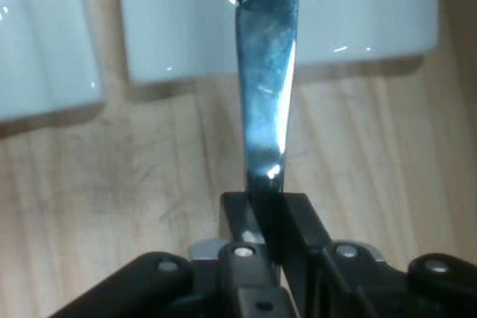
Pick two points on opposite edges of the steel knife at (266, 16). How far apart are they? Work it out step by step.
Physical size ≈ 1.5 cm
Endpoints: (235, 15), (296, 18)
Size in pixels = √((296 - 235)² + (18 - 15)²) = 61 px
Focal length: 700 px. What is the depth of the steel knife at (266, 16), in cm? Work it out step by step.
Depth = focal length × physical size / size in pixels = 700 × 1.5 / 61 = 17.2 cm
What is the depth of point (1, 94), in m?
0.25
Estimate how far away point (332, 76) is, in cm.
25.8
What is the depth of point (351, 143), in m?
0.26
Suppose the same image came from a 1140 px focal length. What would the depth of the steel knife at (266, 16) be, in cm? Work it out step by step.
Depth = focal length × physical size / size in pixels = 1140 × 1.5 / 61 = 28.0 cm
